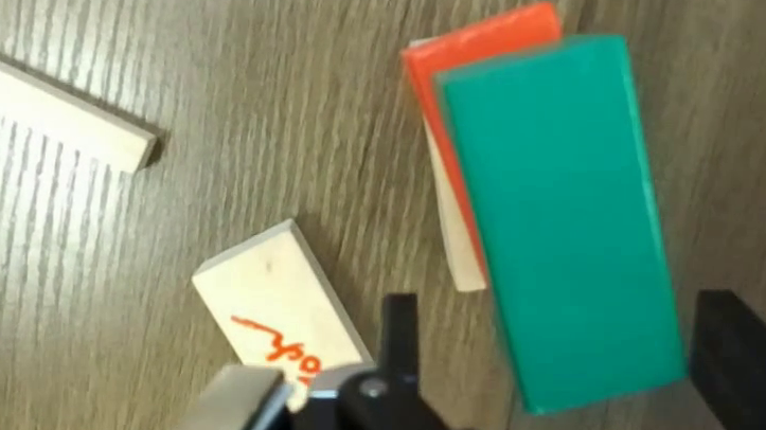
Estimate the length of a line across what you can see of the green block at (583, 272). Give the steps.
Physical size ≈ 6.4 cm
Edges: (527, 51), (614, 395)
Apparent size = √((614 − 527)² + (395 − 51)²) = 355 px
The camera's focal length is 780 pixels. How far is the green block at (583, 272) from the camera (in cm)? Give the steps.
Distance from the camera = focal length × physical size ÷ apparent size = 780 × 6.4 ÷ 355 = 14.1 cm
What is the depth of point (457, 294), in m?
0.222
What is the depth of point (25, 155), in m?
0.202
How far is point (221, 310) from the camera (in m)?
0.205
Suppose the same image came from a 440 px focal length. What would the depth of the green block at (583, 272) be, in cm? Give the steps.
Distance from the camera = focal length × physical size ÷ apparent size = 440 × 6.4 ÷ 355 = 7.9 cm
